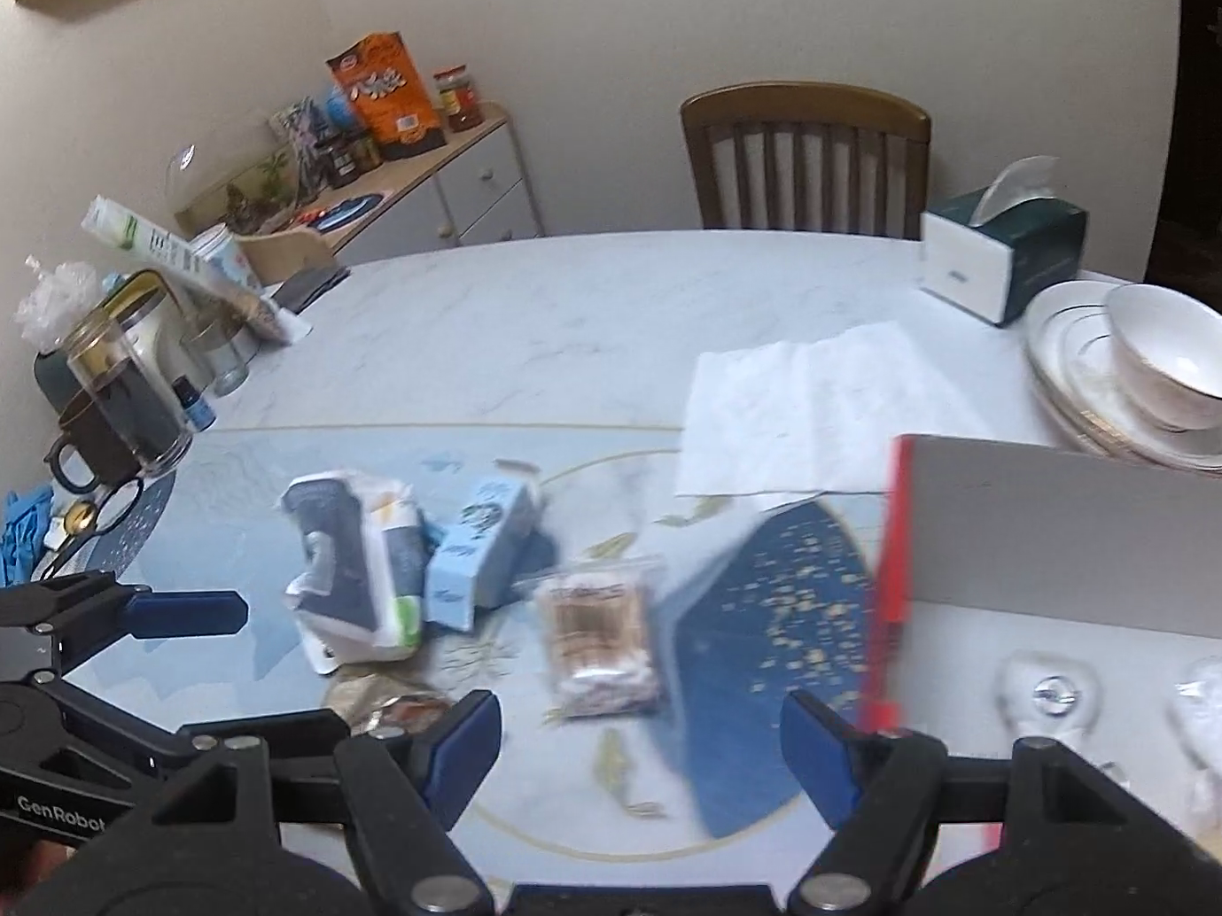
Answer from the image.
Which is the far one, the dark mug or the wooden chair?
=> wooden chair
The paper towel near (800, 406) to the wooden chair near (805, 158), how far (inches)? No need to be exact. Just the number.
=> 34
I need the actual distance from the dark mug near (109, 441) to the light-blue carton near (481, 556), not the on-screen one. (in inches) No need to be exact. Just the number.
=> 20
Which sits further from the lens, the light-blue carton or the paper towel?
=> paper towel
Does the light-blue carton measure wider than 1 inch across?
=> Yep.
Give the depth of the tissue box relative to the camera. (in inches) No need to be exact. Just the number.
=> 15
